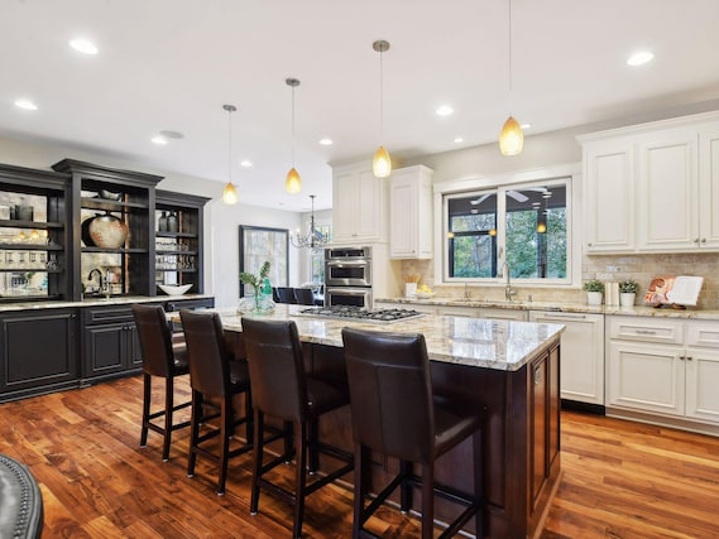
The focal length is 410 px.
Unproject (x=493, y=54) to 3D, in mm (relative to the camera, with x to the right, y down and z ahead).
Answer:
(913, -1460, 2772)

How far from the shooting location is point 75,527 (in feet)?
7.01

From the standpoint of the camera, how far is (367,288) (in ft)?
16.5

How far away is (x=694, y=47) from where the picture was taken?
104 inches

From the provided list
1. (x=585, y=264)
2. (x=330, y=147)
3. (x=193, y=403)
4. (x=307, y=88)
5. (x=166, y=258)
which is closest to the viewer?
(x=193, y=403)

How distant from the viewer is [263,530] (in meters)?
2.07

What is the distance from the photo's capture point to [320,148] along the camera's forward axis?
16.2ft

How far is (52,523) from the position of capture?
217 centimetres

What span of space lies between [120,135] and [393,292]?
3537 millimetres

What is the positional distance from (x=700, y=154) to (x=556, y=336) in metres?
2.31

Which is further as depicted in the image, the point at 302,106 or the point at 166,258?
the point at 166,258

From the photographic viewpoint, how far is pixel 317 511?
222cm

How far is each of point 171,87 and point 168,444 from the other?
2683 millimetres

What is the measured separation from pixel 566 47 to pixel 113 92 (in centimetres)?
345

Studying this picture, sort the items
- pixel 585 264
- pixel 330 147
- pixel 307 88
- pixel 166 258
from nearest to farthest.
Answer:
1. pixel 307 88
2. pixel 585 264
3. pixel 330 147
4. pixel 166 258

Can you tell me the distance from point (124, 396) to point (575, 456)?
164 inches

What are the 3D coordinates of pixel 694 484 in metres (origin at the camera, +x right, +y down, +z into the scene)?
(2.00, 1.28, 2.39)

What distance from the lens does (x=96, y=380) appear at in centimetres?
473

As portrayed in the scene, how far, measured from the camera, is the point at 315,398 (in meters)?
2.09

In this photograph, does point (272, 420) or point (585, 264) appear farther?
point (585, 264)

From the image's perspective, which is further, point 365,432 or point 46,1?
point 46,1

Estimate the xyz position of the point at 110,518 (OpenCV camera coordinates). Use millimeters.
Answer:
(-1304, 1307, 2209)

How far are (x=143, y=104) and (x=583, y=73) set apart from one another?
3.60m
